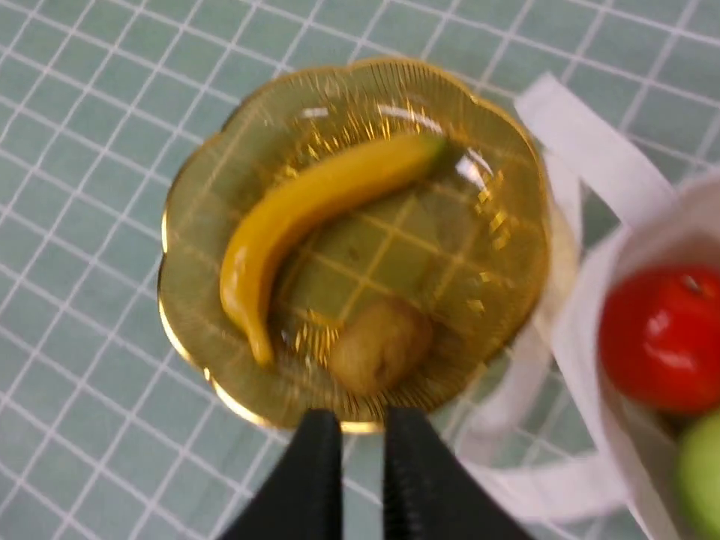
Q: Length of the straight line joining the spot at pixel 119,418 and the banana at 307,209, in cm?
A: About 17.8 centimeters.
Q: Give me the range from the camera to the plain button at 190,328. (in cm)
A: Plain button not found.
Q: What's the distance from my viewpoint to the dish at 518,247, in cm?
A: About 39.3 centimeters.
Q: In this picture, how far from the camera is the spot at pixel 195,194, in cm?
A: About 41.9 centimeters.
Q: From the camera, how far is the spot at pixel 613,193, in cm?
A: About 33.1 centimeters.
